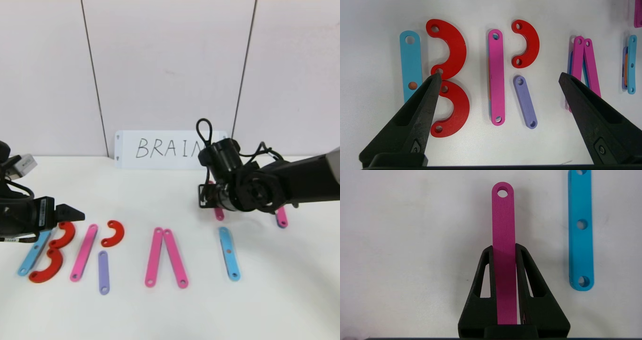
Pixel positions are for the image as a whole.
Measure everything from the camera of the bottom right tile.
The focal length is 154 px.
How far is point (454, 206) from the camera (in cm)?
14.9
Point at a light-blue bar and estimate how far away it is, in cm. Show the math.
Position in the image: (580, 231)
Opposite edges: (568, 230), (592, 230)
Apparent span = 592 - 568 = 24 px
True span ≈ 2.0 cm
Depth = focal length * true span / apparent span = 154 * 2.0 / 24 = 12.8 cm
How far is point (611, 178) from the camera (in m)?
0.148
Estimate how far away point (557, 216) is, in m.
0.146
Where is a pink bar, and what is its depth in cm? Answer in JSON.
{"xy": [504, 217], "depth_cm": 12.3}
